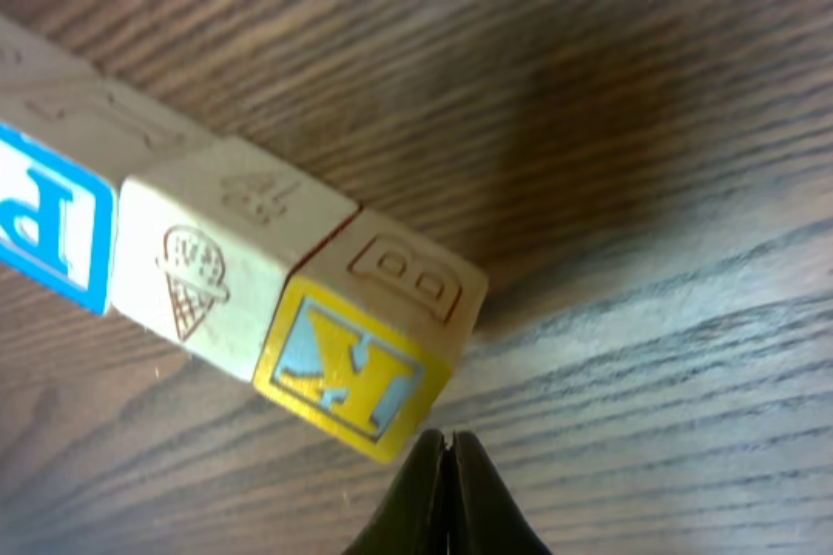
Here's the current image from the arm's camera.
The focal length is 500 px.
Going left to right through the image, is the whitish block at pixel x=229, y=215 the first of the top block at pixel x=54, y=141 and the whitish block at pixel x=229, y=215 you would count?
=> No.
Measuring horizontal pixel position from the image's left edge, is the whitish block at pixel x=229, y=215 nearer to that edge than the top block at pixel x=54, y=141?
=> No.
